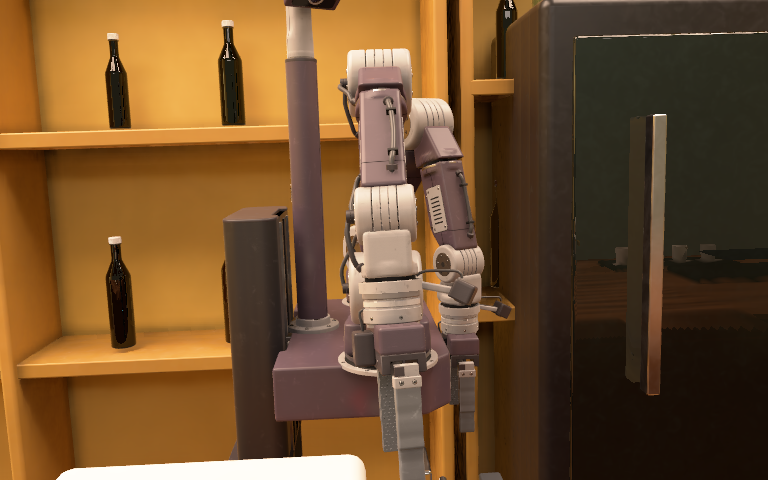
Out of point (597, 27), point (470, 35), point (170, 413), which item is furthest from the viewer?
point (170, 413)

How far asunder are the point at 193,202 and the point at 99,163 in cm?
29.3

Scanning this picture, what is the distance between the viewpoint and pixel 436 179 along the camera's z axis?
1111mm

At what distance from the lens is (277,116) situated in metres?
1.970

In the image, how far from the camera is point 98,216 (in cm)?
198.5

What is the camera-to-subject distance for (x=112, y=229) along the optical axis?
78.41 inches

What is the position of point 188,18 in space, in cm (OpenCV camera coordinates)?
(-56.3, -63.8, 192.1)

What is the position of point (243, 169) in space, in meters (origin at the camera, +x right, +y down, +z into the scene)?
(-0.419, -0.210, 1.986)

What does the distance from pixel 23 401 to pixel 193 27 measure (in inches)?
44.58

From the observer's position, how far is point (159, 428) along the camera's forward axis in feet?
6.828

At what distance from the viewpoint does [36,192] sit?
1896mm

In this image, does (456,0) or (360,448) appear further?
(360,448)

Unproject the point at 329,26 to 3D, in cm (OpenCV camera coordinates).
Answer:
(-15.9, -62.2, 194.3)

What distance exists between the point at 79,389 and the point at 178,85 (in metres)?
0.977

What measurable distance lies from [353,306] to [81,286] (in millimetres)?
1396

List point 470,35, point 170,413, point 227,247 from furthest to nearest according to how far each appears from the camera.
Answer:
point 170,413 → point 470,35 → point 227,247

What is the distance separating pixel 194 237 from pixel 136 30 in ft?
2.029

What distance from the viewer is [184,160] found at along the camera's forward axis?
1974 millimetres

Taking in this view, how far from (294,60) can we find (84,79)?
113.4cm

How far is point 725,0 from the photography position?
1466 millimetres

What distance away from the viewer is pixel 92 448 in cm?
207.9

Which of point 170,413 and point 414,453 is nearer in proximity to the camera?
point 414,453

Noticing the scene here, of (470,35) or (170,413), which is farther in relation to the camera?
(170,413)
